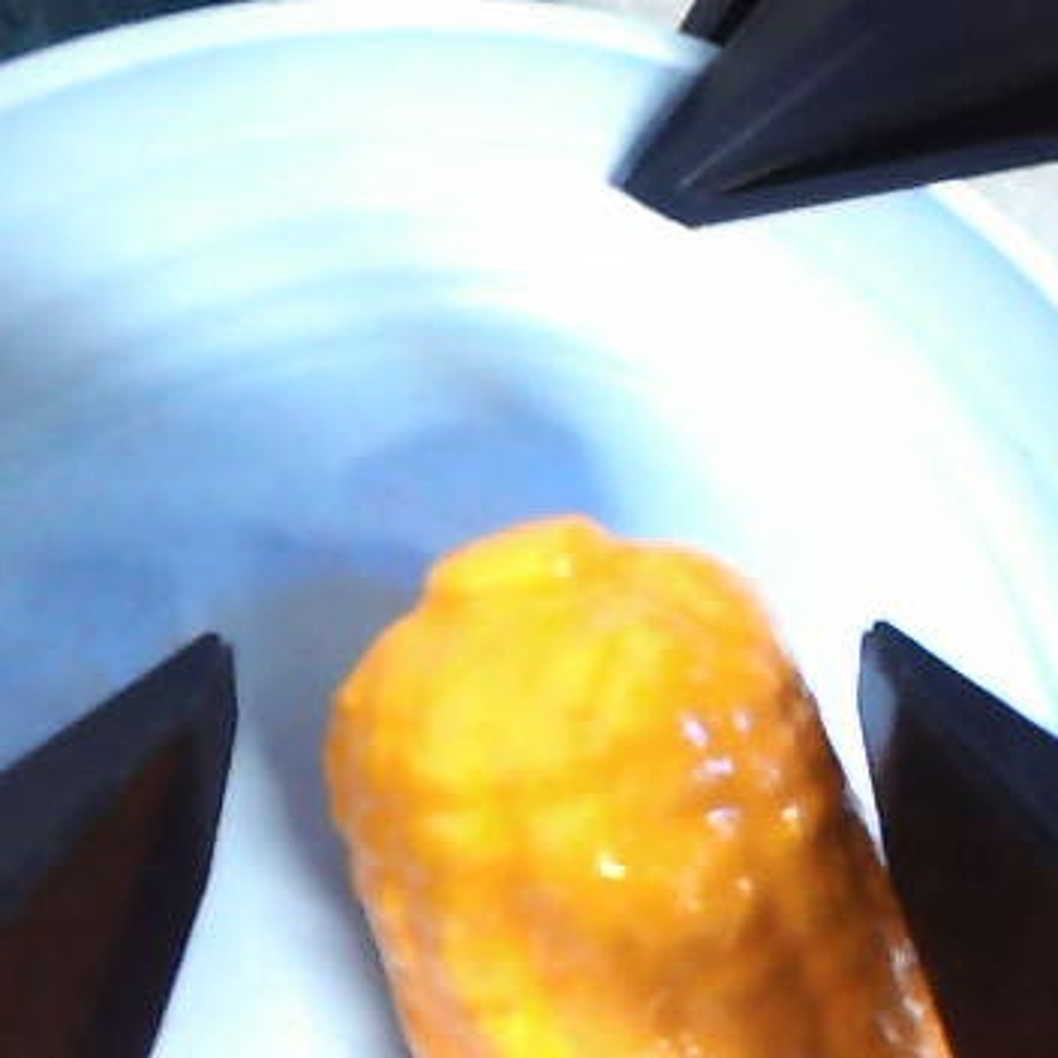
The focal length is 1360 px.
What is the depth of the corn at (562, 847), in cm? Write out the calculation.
Real size ≈ 4.1 cm
Edges: (367, 913), (835, 757)
Apparent size = sqrt((835 - 367)^2 + (913 - 757)^2) = 493 px
Distance from the camera = focal length * real size / apparent size = 1360 * 4.1 / 493 = 11.3 cm
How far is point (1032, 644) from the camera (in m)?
0.17
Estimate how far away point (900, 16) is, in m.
0.10
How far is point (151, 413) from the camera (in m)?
0.15
